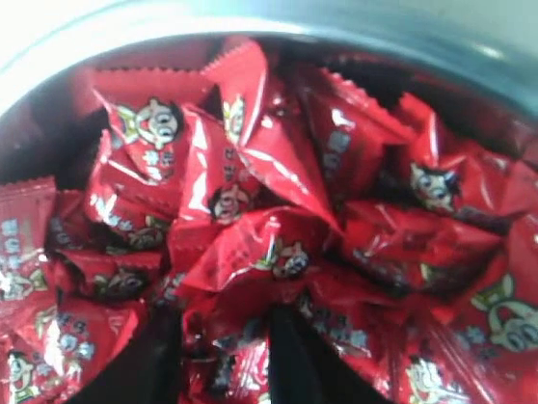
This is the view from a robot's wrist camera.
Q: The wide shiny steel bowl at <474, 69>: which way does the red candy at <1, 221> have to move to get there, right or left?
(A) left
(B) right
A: (B) right
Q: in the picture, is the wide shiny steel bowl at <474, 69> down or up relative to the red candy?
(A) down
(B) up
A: (B) up
